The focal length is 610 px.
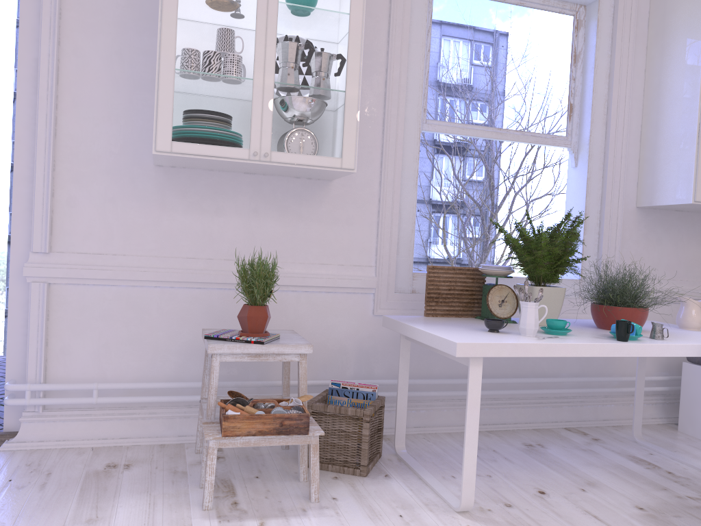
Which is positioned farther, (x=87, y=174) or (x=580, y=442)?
(x=580, y=442)

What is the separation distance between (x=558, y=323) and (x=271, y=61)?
1540mm

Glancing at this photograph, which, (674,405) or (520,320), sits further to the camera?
(674,405)

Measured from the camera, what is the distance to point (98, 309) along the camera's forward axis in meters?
2.66

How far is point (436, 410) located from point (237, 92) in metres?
1.85

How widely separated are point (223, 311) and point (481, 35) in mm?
2016

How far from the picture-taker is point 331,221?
2.95 metres

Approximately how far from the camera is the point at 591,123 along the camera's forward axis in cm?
339

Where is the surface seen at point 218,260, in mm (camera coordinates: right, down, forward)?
(-607, -11, 2796)

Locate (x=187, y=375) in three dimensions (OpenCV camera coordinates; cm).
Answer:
(-75, 52, 278)

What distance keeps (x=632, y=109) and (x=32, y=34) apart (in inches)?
121

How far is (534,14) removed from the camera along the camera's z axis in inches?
134

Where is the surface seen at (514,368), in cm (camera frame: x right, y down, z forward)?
(89, 57, 328)

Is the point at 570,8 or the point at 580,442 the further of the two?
the point at 570,8

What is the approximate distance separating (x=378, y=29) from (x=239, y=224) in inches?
46.3

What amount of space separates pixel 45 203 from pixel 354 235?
1.38m

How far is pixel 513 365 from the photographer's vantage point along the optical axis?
10.7 ft

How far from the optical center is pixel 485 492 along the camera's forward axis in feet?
7.70

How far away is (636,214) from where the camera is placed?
347 cm

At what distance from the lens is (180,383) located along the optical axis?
2714 millimetres

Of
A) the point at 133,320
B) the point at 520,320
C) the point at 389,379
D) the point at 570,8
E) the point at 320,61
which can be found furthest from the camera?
the point at 570,8

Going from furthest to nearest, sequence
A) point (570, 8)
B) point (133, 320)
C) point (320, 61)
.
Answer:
point (570, 8) → point (133, 320) → point (320, 61)

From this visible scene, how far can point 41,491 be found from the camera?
2.14 meters
